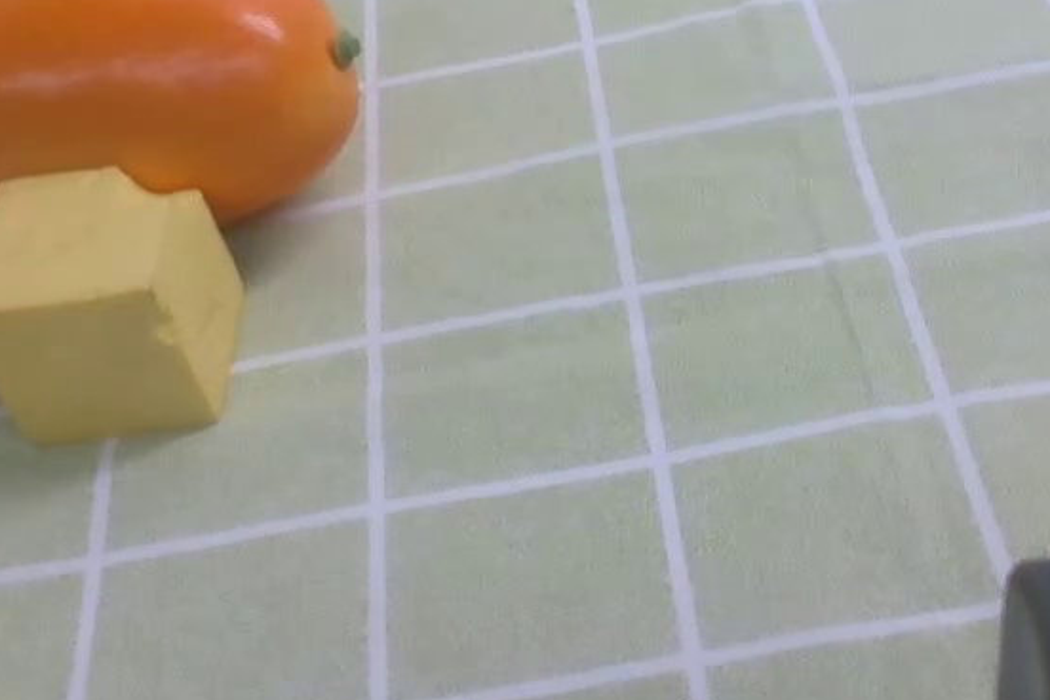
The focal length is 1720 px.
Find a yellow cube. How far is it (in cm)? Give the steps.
Location: (103, 284)
Edges: (81, 171), (114, 433)
Span in the image = sqrt((114 - 81)^2 + (433 - 171)^2) = 264 px
Real span: about 4.9 cm
Distance = focal length * real span / span in the image = 1720 * 4.9 / 264 = 31.9 cm
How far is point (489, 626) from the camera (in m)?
0.278
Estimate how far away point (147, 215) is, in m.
0.311
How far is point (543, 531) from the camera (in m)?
0.289
